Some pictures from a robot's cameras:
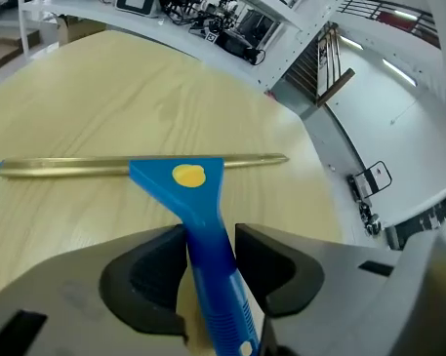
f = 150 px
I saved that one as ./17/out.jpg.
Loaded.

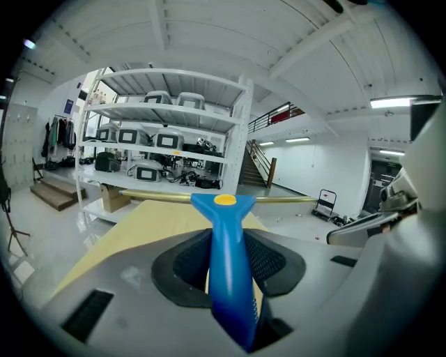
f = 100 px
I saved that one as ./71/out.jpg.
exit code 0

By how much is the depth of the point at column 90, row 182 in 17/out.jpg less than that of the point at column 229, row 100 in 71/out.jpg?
117.3 cm

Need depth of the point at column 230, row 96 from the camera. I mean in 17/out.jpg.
roughly 26.4 cm

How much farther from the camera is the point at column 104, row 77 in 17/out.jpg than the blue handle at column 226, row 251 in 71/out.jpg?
6.1 cm

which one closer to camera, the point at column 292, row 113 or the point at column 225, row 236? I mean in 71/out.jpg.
the point at column 225, row 236

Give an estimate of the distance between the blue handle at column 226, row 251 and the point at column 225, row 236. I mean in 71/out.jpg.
roughly 1.3 cm

